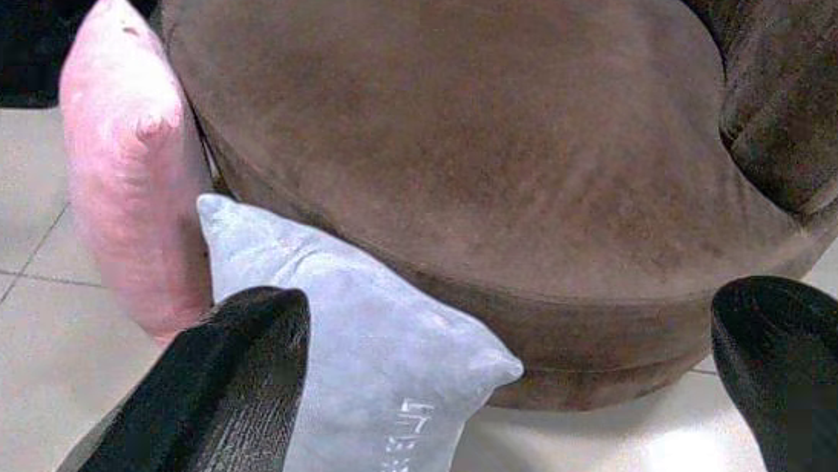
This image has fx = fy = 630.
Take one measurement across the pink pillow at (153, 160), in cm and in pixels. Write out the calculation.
Physical size ≈ 14.9 cm
Edges: (69, 182), (201, 149)
Size in the image = √((201 - 69)² + (182 - 149)²) = 136 px
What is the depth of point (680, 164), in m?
0.551
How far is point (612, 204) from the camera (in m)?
0.517
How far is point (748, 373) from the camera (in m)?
0.095
